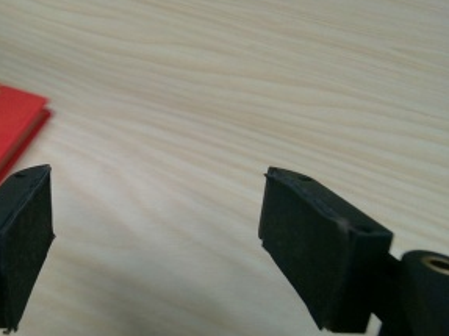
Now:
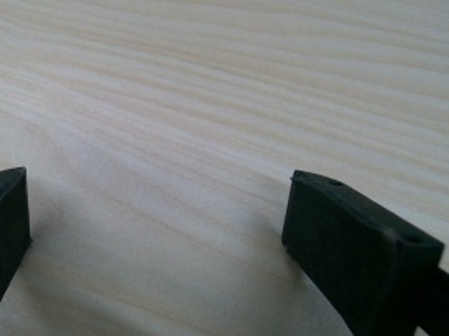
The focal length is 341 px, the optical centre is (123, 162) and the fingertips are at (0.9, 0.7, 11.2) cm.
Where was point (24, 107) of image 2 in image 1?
[101, 152]
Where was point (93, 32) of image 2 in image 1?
[155, 95]
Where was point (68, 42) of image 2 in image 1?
[135, 103]
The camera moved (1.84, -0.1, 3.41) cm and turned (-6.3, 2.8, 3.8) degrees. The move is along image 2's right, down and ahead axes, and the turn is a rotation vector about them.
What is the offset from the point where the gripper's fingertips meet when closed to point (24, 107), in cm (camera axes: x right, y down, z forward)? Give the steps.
Same point in image 1: (101, 152)
Lens distortion: small
With the camera's turn undone = (101, 152) rotated by (6.3, -2.8, -3.8) degrees = (82, 116)
Parallax in x = 82 - 24 = 58 px
Pixels from centre = 82 - 123 = -41 px
Depth = (focal length * move right - pixels from centre * move ahead) / parallax = (341 * 1.84 - (-41) * 3.41) / 58 = (627.44 - (-139.81)) / 58 = 767.25 / 58 = 13.2 cm
Right of the camera = (x - centre x) * depth / focal length = (24 - 123) * 13.2 / 341 = -3.8 cm
Down from the camera = (y - centre y) * depth / focal length = (107 - 162) * 13.2 / 341 = -2.1 cm
Offset = (right, down, depth) - fingertips = (-3.8, -2.1, 13.2) - (0.9, 0.7, 11.2) = (-4.7, -2.8, 2.0) cm
If I closed now, would that point be between the fingertips? no
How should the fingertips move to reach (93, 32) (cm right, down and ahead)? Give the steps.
Same point in image 1: (155, 95)
Lens distortion: small
With the camera's turn undone = (155, 95) rotated by (6.3, -2.8, -3.8) degrees = (133, 54)
Parallax in x = 133 - 93 = 40 px
Pixels from centre = 133 - 123 = 10 px
Depth = (focal length * move right - pixels from centre * move ahead) / parallax = (341 * 1.84 - 10 * 3.41) / 40 = (627.44 - 34.1) / 40 = 593.34 / 40 = 14.8 cm
Right of the camera = (x - centre x) * depth / focal length = (93 - 123) * 14.8 / 341 = -1.3 cm
Down from the camera = (y - centre y) * depth / focal length = (32 - 162) * 14.8 / 341 = -5.6 cm
Offset = (right, down, depth) - fingertips = (-1.3, -5.6, 14.8) - (0.9, 0.7, 11.2) = (-2.2, -6.3, 3.6) cm
If I closed now, would that point be between the fingertips? no
